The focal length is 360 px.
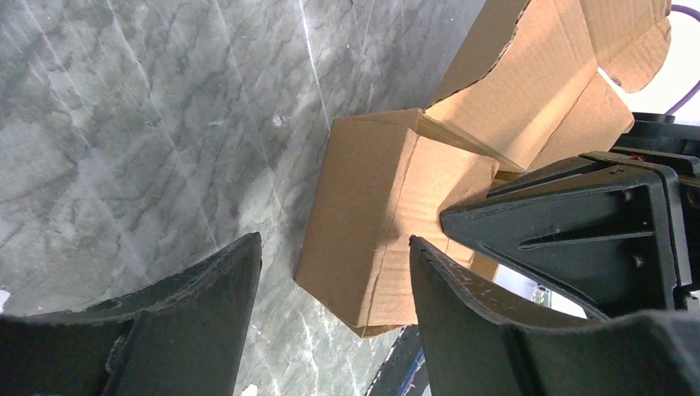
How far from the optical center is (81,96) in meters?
0.10

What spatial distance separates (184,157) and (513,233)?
0.461 ft

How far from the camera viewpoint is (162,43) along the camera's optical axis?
0.384 feet

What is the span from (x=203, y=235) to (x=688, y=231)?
7.64 inches

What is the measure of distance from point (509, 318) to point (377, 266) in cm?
8.7

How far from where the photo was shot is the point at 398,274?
161 mm

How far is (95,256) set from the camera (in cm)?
11.8

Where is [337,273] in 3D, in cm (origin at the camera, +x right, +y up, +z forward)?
(-0.6, -3.5, 16.8)

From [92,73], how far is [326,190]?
106 mm

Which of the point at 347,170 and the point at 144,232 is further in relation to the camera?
the point at 347,170

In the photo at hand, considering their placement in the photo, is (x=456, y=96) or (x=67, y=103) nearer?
(x=67, y=103)

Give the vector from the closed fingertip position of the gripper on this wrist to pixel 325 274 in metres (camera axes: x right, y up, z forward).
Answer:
(-0.005, -0.019, 0.025)

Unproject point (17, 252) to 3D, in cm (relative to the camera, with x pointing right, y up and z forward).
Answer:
(-9.7, -1.5, 10.3)

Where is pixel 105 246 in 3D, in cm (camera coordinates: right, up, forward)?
(-8.3, -1.6, 12.0)

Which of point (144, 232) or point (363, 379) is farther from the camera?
point (363, 379)

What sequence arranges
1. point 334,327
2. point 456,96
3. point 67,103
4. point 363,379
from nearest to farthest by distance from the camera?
point 67,103 → point 456,96 → point 334,327 → point 363,379

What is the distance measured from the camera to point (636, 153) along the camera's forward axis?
164 millimetres

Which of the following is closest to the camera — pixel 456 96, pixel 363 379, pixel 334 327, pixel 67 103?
pixel 67 103

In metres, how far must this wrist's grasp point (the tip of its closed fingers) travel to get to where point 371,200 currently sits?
0.02

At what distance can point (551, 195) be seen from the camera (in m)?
0.15

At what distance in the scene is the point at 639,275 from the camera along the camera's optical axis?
150 millimetres

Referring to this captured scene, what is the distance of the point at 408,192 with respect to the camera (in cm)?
15.2

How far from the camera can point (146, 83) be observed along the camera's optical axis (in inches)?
4.59

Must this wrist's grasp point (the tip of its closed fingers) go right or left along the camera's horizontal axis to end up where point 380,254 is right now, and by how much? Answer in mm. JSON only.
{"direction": "right", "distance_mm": 19}

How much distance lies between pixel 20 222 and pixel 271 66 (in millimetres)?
100

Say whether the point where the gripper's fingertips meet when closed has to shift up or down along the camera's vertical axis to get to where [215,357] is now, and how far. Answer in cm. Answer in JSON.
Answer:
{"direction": "down", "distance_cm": 2.6}

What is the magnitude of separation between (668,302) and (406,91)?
16.6 centimetres
